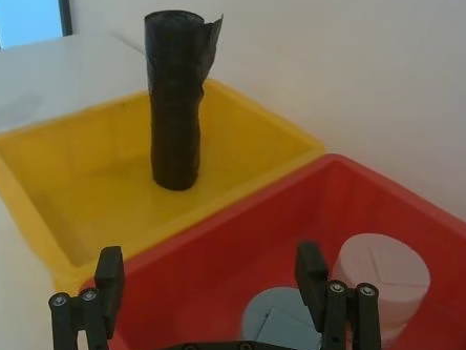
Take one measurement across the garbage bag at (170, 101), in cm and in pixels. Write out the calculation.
True size ≈ 16.2 cm
Endpoints: (157, 183), (185, 12)
Size in pixels = √((185 − 157)² + (183 − 12)²) = 173 px
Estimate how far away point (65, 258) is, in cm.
25.1
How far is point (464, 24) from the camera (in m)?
0.309
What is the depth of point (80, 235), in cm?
35.6
